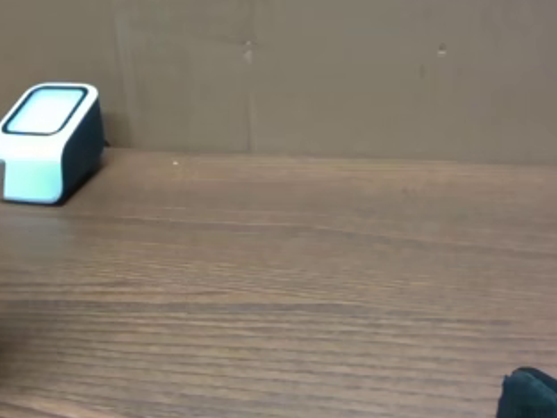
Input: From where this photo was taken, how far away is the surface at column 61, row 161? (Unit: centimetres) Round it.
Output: Depth: 53 cm.
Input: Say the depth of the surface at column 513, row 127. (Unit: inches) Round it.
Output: Somewhere near 23 in.
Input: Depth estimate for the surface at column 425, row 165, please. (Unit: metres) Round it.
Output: The surface at column 425, row 165 sits about 0.61 m away.
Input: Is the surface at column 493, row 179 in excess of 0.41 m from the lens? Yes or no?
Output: yes
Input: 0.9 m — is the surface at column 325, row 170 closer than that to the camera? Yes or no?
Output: yes
